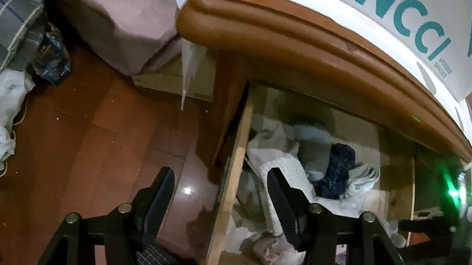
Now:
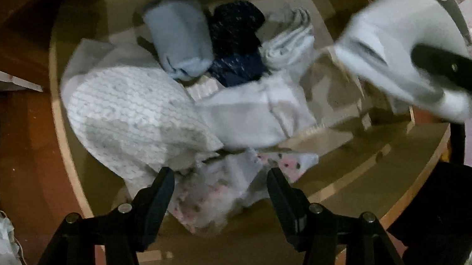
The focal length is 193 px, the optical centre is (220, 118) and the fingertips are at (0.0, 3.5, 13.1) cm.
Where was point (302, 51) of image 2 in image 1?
[365, 190]
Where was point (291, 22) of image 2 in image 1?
[369, 173]
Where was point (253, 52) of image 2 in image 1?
[343, 181]
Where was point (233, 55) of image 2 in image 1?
[334, 179]
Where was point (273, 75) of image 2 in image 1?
[347, 199]
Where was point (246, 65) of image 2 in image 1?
[336, 187]
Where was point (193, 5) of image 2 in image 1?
[328, 136]
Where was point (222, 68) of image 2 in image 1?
[323, 182]
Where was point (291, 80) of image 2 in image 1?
[355, 207]
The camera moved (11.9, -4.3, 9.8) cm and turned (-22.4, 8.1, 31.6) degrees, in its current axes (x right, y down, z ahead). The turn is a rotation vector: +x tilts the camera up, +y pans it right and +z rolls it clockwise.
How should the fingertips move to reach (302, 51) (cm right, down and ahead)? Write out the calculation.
Same point in image 1: (365, 190)
Lens distortion: too large to triangulate
Depth ≈ 16.2 cm
Right of the camera ≈ 7.7 cm
Down from the camera ≈ -6.3 cm
Offset = (right, down, depth) - fingertips = (7.7, -6.3, 16.2) - (0.0, 3.5, 13.1) = (7.7, -9.8, 3.1) cm
Is that point where the fingertips would close? no
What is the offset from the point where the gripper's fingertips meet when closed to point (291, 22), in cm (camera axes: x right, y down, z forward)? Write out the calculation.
Same point in image 1: (369, 173)
Lens distortion: too large to triangulate
Depth ≈ 14.7 cm
Right of the camera ≈ 6.2 cm
Down from the camera ≈ -8.5 cm
Offset = (right, down, depth) - fingertips = (6.2, -8.5, 14.7) - (0.0, 3.5, 13.1) = (6.2, -12.0, 1.6) cm
Is that point where the fingertips would close? no
